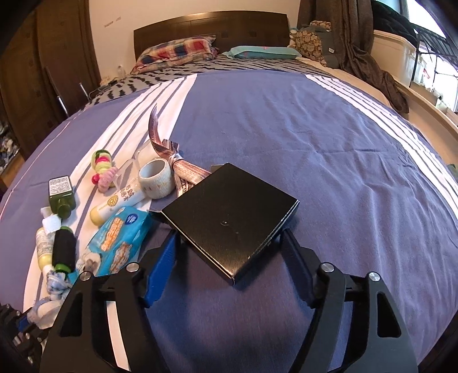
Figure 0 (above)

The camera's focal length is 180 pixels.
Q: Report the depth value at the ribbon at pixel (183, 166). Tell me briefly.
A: 6.4 inches.
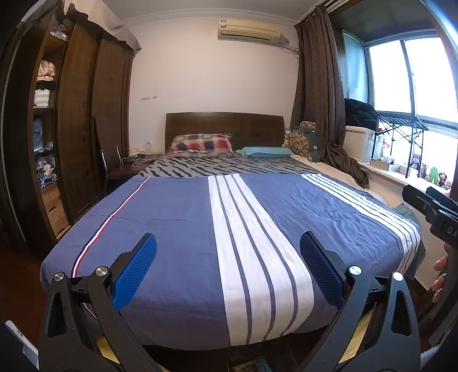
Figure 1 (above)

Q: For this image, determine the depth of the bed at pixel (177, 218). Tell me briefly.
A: Close to 23.4 inches.
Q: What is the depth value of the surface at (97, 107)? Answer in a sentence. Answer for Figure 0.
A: It's roughly 21.9 inches from the lens.
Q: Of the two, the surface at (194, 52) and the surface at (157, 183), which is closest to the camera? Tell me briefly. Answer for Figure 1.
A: Should be the surface at (157, 183).
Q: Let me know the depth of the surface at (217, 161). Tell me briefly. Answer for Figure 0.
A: 7.7 inches from the camera.
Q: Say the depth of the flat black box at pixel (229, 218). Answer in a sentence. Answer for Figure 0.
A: The depth is 4.4 inches.
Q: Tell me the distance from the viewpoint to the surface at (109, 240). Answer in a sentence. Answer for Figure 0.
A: I'd say 4.4 inches.
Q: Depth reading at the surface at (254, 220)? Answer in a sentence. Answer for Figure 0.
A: It's 4.2 inches away.
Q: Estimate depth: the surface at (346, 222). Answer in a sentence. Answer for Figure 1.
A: The depth is 21.6 inches.
